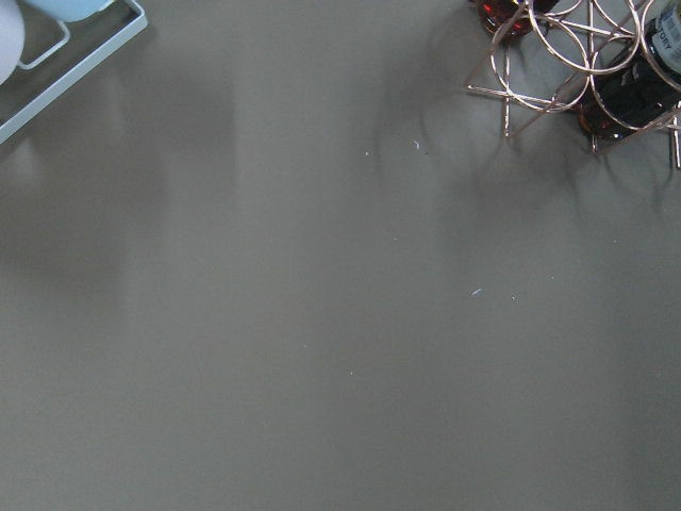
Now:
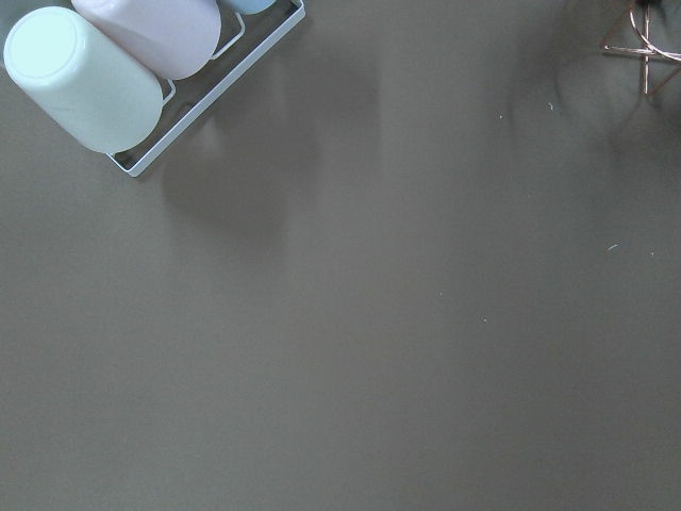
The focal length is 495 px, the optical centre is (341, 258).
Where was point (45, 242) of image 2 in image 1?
out of view
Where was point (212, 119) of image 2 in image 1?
[27, 142]
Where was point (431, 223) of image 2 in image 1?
[293, 268]
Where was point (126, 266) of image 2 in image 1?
out of view
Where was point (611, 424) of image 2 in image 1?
[477, 476]
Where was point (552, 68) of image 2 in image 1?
[418, 105]
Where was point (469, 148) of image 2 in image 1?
[334, 186]
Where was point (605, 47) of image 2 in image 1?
[469, 86]
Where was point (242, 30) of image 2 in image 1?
[65, 37]
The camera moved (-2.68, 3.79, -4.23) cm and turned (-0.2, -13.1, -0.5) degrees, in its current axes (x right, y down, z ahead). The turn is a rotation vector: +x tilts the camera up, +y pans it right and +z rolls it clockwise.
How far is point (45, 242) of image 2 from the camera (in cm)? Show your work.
Same point in image 1: out of view, so can't triangulate
Estimated depth ≈ 44.3 cm
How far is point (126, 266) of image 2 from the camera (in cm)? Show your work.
Same point in image 1: out of view, so can't triangulate
Estimated depth ≈ 43.6 cm
